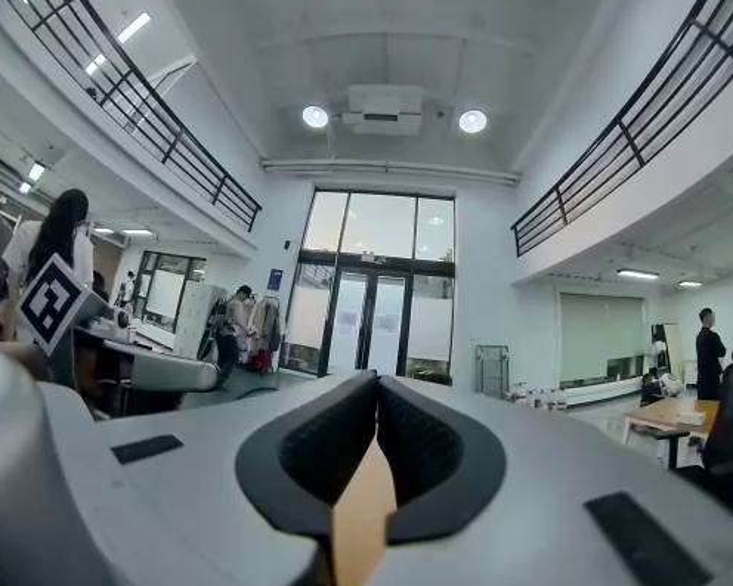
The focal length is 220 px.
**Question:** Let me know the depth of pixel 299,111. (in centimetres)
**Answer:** Pixel 299,111 sits about 390.1 cm away.

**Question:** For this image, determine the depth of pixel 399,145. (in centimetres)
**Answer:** The depth is 434.8 cm.

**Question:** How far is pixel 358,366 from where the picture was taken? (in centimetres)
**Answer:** Approximately 420.1 cm.

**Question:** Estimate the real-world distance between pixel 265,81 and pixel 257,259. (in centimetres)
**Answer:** 379.1 cm or so.

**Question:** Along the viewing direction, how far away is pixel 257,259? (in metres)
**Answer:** I'd say 4.527 m.

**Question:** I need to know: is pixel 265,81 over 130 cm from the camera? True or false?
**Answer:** true

